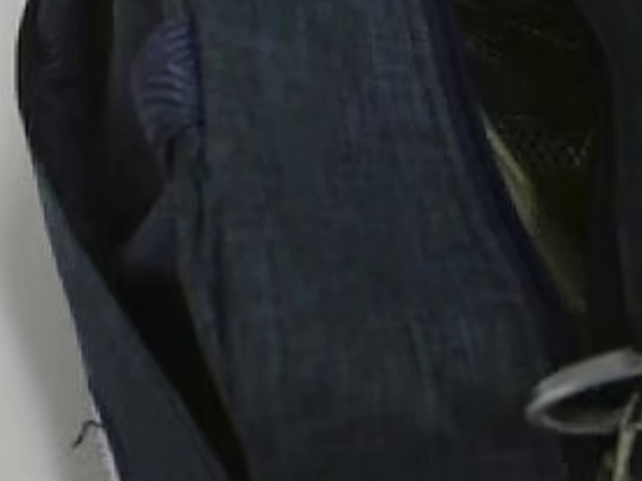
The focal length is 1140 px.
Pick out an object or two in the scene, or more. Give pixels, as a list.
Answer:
- bag (291, 103)

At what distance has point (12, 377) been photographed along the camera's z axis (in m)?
0.354

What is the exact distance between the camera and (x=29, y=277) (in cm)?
36.9

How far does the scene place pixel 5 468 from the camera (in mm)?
342

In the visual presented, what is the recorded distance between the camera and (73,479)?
33.9 cm

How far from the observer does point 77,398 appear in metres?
0.350

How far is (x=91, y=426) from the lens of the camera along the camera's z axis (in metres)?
0.346
